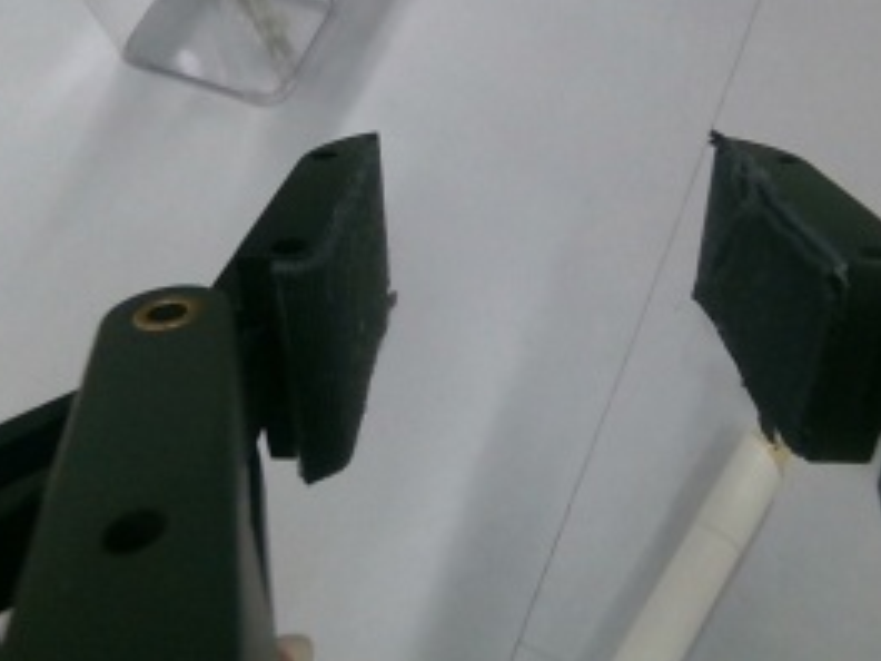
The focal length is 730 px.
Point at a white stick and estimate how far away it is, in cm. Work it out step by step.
Location: (682, 602)
Opposite edges: (682, 545), (731, 574)
Span in pixels = √((731 - 682)² + (574 - 545)²) = 57 px
Real span ≈ 1.3 cm
Depth = focal length · real span / span in pixels = 730 · 1.3 / 57 = 16.6 cm
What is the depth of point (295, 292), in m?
0.081
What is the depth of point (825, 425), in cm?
8.8
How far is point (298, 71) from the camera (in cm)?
23.3
